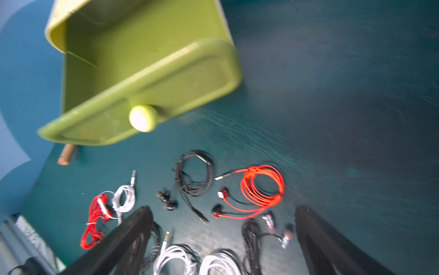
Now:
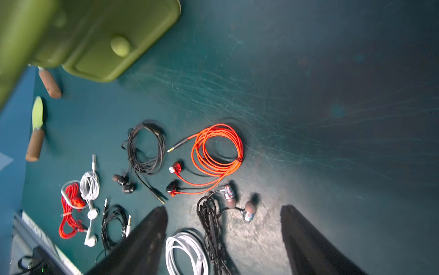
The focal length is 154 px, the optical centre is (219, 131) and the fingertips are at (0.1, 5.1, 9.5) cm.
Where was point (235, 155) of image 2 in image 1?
[276, 191]
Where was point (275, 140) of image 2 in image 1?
[307, 184]
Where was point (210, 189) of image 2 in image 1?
[251, 216]
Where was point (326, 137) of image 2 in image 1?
[344, 189]
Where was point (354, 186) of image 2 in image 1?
[365, 227]
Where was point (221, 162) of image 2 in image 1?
[265, 195]
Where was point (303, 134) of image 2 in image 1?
[329, 184]
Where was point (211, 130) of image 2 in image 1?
[258, 169]
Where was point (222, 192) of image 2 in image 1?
[263, 219]
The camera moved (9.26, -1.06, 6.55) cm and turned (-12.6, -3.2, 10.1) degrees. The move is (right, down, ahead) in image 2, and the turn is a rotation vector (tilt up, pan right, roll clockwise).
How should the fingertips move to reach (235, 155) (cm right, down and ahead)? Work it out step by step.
In image 1: (276, 191)
Lens distortion: small
Without the rotation = (276, 191) rotated by (12.6, 3.2, -10.1) degrees = (289, 145)
Shift in x = 289 - 235 = 54 px
Pixels from centre = 289 - 219 = 70 px
Depth = (focal length * move right - pixels from centre * move ahead) / shift = (154 * 9.26 - 70 * 6.55) / 54 = (1426.04 - 458.5) / 54 = 967.54 / 54 = 17.9 cm
Right of the camera ≈ 1.9 cm
Down from the camera ≈ 2.6 cm
From the fingertips = (right, down, depth) - fingertips = (1.9, 2.6, 17.9) - (0.1, 5.1, 9.5) = (1.8, -2.5, 8.4) cm
Is that point where the fingertips would close? no
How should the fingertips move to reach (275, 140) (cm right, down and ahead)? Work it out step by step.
In image 1: (307, 184)
Lens distortion: small
Without the rotation = (307, 184) rotated by (12.6, 3.2, -10.1) degrees = (320, 133)
Shift in x = 320 - 275 = 45 px
Pixels from centre = 320 - 219 = 101 px
Depth = (focal length * move right - pixels from centre * move ahead) / shift = (154 * 9.26 - 101 * 6.55) / 45 = (1426.04 - 661.55) / 45 = 764.49 / 45 = 17.0 cm
Right of the camera = (x - centre x) * depth / focal length = (275 - 219) * 17.0 / 154 = 6.2 cm
Down from the camera = (y - centre y) * depth / focal length = (140 - 131) * 17.0 / 154 = 1.0 cm
From the fingertips = (right, down, depth) - fingertips = (6.2, 1.0, 17.0) - (0.1, 5.1, 9.5) = (6.1, -4.1, 7.5) cm
Is that point where the fingertips would close? no
